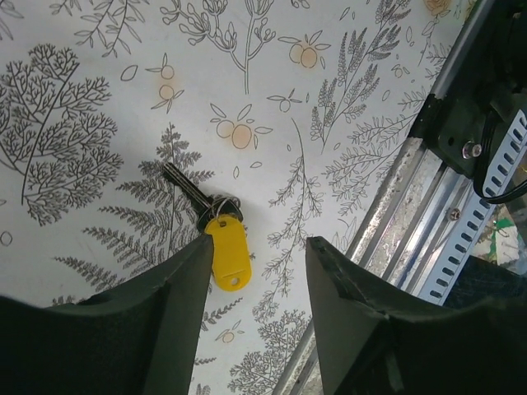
Is the robot's tool lined up with the black-tagged key at x=207, y=207, allowing 4 cm of error? -> Yes
The yellow tag sideways from the fingers: how far? -> Something like 1.5 cm left.
Tell me whether the jaws would still fall short of the black-tagged key at x=207, y=207 once pushed 1 cm along their axis. -> Yes
how much further does the gripper need to advance to be level with the yellow tag -> I'd say 0.9 cm.
